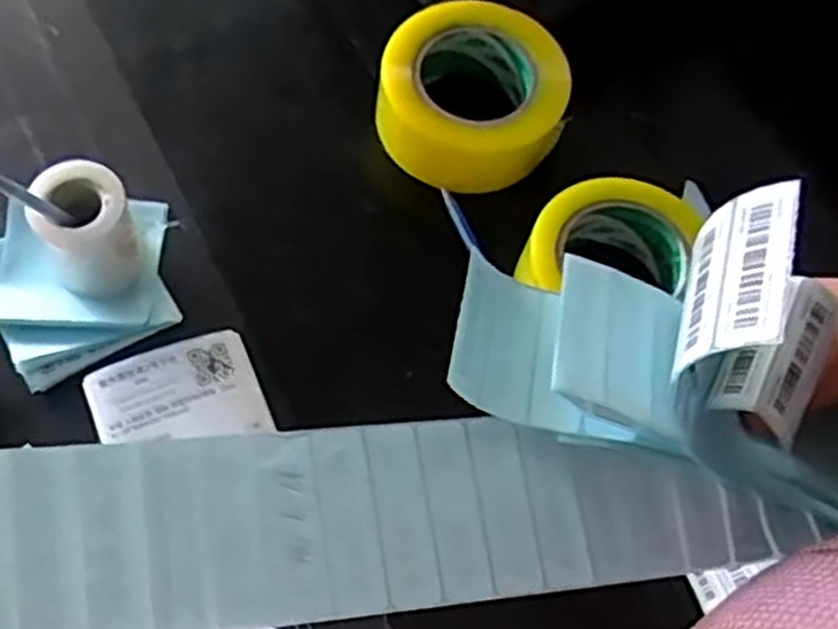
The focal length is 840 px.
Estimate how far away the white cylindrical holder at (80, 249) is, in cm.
52.3
